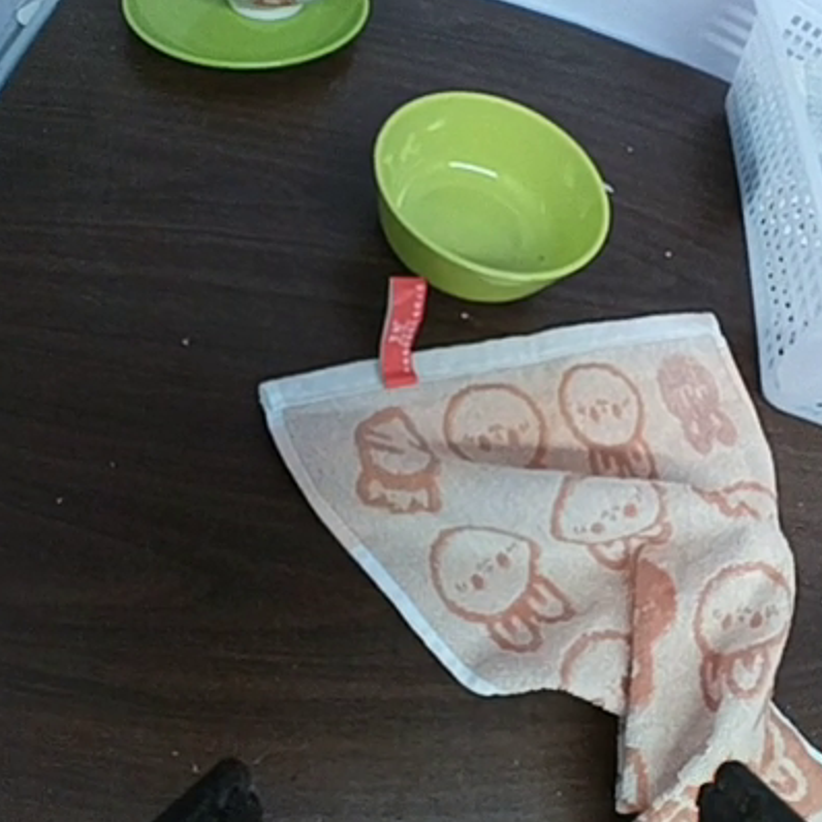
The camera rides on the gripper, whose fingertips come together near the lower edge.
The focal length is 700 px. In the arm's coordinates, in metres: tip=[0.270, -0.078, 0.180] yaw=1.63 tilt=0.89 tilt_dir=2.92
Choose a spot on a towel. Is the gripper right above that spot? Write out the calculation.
Towel: pixel (560, 504)
Where the gripper would land: (335, 754)
Gap right in the picture ≈ 0.078 m
Gap up in the picture ≈ 0.098 m
Picture right, in the arm's axes = (cos(yaw), sin(yaw)) = (cos(1.63), sin(1.63)) = (-0.059, 0.998)
Picture up, in the arm's axes = (-sin(yaw), cos(yaw)) = (-0.998, -0.059)
Move = gap right × picture right + gap up × picture up = 0.078 × (-0.059, 0.998) + 0.098 × (-0.998, -0.059) = (-0.102, 0.072) m
New position = tip + move = (0.270, -0.078) + (-0.102, 0.072) = (0.168, -0.006) m
Length of the move = √((-0.102)² + 0.072²) = 0.125 m
Lined up (within 0.02 m)? 0.125 ≥ 0.02, so no
